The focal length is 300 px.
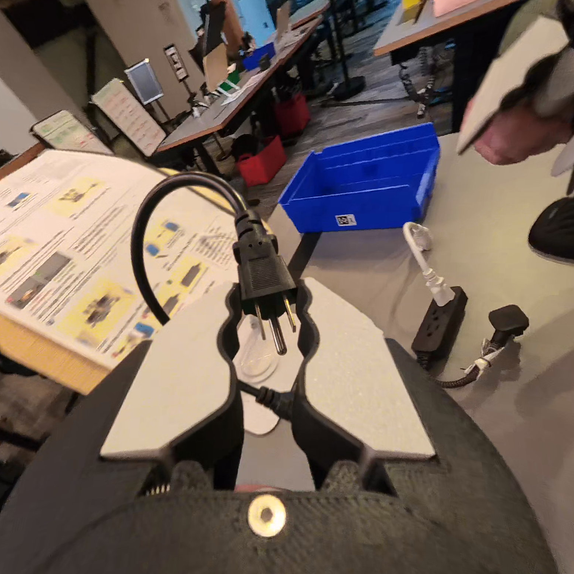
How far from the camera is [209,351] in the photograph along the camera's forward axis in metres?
0.085

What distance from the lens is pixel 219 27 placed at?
2.349 meters

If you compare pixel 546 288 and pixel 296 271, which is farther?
pixel 296 271

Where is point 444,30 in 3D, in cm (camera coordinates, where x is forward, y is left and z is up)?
(151.1, -70.9, 115.9)

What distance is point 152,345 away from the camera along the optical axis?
0.284 ft

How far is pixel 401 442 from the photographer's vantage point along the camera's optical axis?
0.207 ft

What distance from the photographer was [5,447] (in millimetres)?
1863

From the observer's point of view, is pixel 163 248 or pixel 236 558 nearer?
pixel 236 558

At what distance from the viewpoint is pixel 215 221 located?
46.6 cm

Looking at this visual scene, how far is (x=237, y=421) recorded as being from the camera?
74 mm

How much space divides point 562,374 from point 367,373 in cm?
41.4

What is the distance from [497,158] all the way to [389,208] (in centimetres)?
30.1

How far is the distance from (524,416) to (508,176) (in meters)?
0.472

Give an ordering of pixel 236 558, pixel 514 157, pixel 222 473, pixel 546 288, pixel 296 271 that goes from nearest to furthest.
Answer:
pixel 236 558 < pixel 514 157 < pixel 222 473 < pixel 546 288 < pixel 296 271

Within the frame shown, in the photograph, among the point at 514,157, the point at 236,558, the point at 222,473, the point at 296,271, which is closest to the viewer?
the point at 236,558

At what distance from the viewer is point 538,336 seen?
398 mm

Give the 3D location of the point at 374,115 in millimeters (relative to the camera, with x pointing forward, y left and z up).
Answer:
(3052, -815, 1620)

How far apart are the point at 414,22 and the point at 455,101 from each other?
1.410 feet

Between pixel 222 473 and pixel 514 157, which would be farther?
pixel 222 473

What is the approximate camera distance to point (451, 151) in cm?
74.3

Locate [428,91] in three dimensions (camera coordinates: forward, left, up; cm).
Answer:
(280.1, -120.1, 166.2)

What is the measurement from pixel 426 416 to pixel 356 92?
13.798 feet

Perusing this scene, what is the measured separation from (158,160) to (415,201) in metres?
3.054
